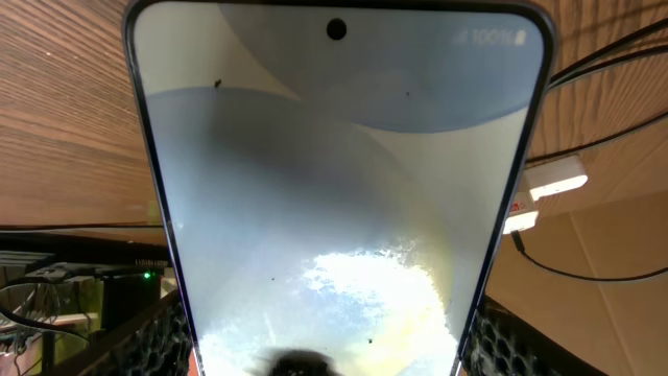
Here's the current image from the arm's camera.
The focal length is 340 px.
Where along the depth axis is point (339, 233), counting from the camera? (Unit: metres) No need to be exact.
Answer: It's roughly 0.07 m from the lens.
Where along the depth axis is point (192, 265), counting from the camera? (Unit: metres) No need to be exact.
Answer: It's roughly 0.08 m from the lens.
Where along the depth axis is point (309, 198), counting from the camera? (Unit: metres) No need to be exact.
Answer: It's roughly 0.07 m from the lens.
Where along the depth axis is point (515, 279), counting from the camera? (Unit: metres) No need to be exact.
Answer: It's roughly 0.70 m from the lens.
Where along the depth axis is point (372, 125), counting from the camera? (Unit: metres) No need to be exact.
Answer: It's roughly 0.06 m from the lens.
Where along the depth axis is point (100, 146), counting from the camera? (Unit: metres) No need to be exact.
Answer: It's roughly 0.21 m from the lens.
